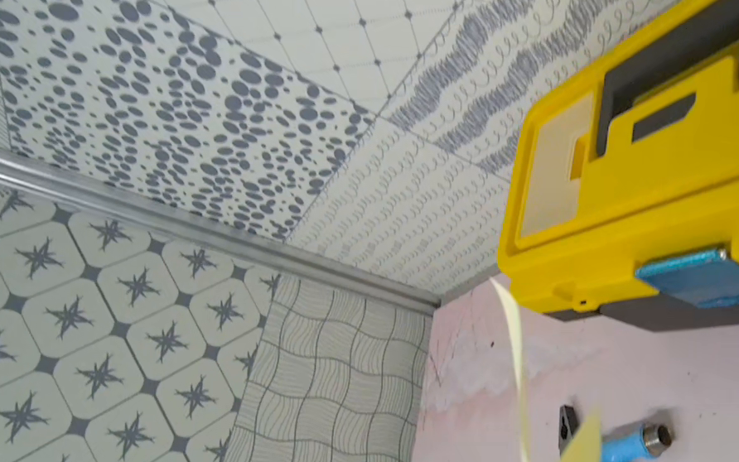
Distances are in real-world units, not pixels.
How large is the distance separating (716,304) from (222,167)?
0.634 metres

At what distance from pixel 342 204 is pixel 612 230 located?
525mm

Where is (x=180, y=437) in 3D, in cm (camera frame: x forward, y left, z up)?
(83.4, 23.4, -25.7)

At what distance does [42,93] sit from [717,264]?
2.386 feet

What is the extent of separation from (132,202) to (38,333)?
0.189 metres

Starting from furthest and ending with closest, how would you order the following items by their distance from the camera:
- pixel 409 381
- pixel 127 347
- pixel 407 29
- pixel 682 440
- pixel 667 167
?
pixel 409 381
pixel 127 347
pixel 407 29
pixel 682 440
pixel 667 167

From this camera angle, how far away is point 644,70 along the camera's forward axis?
1.079 feet

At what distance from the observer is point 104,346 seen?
0.846 meters

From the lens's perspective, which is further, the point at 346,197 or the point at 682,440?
the point at 346,197

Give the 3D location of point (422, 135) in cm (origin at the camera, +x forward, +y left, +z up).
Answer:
(62.6, -6.3, 9.9)

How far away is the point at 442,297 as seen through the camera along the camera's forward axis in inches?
39.33

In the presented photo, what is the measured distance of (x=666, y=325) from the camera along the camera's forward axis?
42.6 cm

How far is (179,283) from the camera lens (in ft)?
2.978

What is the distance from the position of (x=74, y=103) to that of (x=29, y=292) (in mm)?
247

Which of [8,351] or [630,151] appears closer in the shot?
[630,151]

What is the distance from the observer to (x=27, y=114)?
30.82 inches

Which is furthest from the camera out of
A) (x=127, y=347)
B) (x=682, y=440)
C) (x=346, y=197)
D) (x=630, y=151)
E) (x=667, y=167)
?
(x=127, y=347)

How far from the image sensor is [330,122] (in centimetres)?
65.1

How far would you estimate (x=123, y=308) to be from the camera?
0.870 metres

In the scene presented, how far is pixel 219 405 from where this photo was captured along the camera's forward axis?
2.838ft

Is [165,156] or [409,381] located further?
[409,381]

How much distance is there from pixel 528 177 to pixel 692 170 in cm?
17.6

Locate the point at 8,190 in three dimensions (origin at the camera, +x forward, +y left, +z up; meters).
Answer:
(0.878, 0.440, 0.048)
